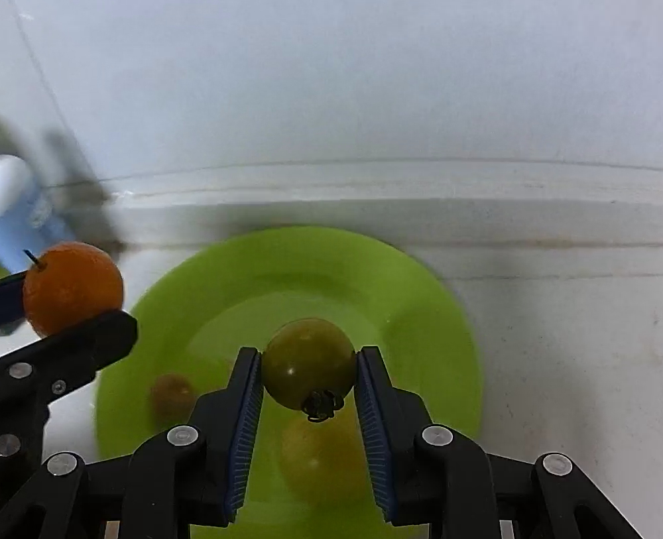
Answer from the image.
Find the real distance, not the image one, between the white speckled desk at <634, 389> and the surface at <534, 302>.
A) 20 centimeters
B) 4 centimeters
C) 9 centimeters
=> C)
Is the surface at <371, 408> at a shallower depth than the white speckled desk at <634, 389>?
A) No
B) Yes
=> B)
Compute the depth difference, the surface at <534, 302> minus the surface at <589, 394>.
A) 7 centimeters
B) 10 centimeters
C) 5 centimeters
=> C)
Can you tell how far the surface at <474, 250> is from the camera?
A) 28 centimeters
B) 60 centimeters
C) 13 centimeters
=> A)
